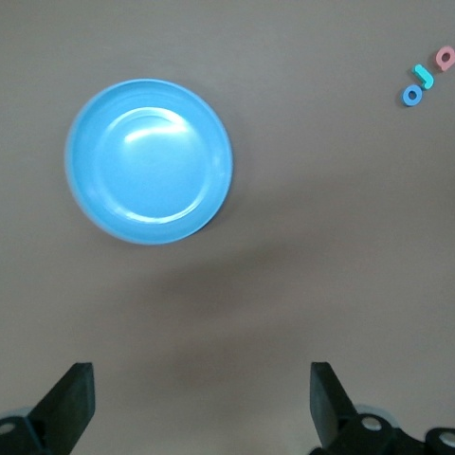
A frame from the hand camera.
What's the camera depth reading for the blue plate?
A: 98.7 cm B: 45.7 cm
B
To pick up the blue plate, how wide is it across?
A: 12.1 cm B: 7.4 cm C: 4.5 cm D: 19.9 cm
D
